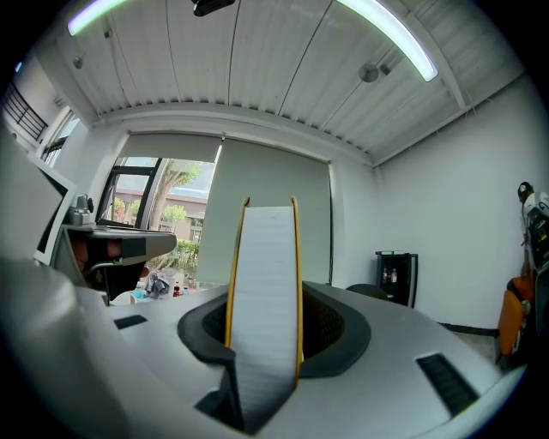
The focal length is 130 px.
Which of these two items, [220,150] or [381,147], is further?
[381,147]

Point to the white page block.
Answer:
(266, 291)

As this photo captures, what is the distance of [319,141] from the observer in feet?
5.88

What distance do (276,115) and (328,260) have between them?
225.0 centimetres

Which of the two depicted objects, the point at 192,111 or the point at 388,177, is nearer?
the point at 192,111

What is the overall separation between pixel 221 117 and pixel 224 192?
3.582ft

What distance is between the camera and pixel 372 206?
1.91 metres

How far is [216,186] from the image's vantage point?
1477 mm

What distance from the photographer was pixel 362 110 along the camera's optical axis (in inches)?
49.77

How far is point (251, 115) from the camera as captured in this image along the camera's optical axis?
150.0 cm

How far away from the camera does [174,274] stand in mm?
1283

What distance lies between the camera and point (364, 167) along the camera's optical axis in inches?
81.53

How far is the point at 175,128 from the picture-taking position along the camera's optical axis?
55.18 inches

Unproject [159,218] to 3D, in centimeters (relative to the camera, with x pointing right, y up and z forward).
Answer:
(-145.5, -0.6, 131.4)

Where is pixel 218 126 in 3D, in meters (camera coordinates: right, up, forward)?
(-0.772, 1.261, 1.484)

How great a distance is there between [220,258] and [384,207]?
2729mm

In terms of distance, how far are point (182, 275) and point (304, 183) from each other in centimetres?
207.9
